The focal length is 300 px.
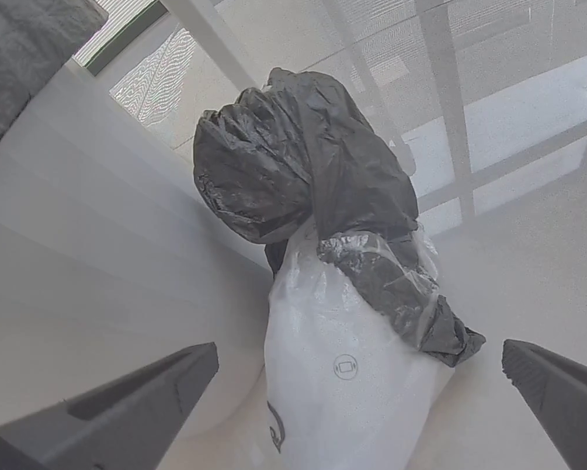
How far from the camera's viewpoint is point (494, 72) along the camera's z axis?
0.571ft

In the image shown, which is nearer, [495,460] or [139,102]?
[495,460]

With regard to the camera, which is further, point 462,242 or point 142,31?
point 142,31

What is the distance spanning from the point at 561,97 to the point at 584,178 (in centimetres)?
6.6

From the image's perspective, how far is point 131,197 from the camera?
11.6 cm

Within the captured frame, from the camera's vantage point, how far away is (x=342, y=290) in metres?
0.102

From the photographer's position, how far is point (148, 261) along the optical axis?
0.120 m

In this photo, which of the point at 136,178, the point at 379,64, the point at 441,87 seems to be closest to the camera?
the point at 136,178

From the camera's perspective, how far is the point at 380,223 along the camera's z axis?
0.357 feet

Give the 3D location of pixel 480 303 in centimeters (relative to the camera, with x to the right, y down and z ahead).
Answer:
(9.3, 3.8, 13.5)

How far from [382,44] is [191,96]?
294 millimetres

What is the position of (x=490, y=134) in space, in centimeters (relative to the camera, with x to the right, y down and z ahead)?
(12.7, -6.4, 16.1)

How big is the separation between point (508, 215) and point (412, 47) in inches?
7.30

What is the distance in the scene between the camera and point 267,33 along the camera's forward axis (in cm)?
39.0

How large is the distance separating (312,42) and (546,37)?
25.6 cm

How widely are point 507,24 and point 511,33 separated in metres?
0.014

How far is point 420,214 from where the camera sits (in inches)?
6.76

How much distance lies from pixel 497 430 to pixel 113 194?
19.3cm

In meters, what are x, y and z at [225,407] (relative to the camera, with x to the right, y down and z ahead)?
(-0.044, 0.105, 0.177)

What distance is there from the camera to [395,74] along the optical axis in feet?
0.740

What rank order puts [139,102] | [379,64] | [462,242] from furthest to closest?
[139,102] → [379,64] → [462,242]

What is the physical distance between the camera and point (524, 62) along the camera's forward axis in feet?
0.528

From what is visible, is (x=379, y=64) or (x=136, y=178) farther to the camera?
(x=379, y=64)
